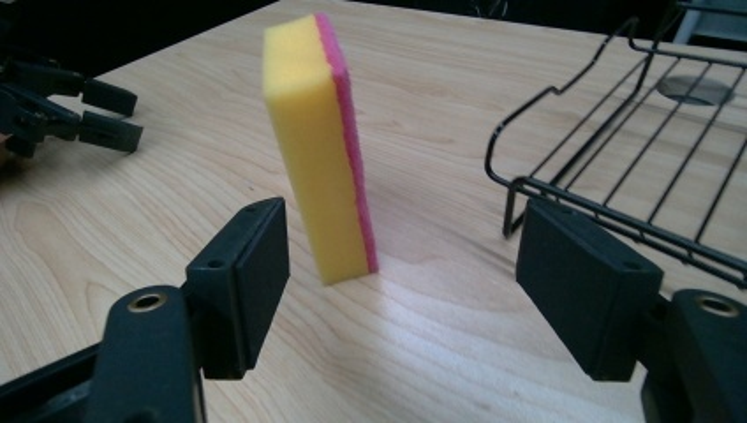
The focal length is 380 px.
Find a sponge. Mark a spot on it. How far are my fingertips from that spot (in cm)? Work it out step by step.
Where the fingertips would meet: at (403, 233), depth ~ 11.2 cm
Sponge: at (307, 78), depth ~ 12.6 cm
Ahead = object depth - fingertip depth = 12.6 - 11.2 = 1.4 cm
Right of the fingertips ~ -3.0 cm
Down from the fingertips ~ -5.0 cm
Total distance = sqrt(ahead**2 + right**2 + down**2) = sqrt(1.4**2 + (-3.0)**2 + (-5.0)**2) = 6.0 cm
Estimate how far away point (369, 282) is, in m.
0.196
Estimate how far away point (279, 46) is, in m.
0.149
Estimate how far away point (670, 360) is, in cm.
6.4
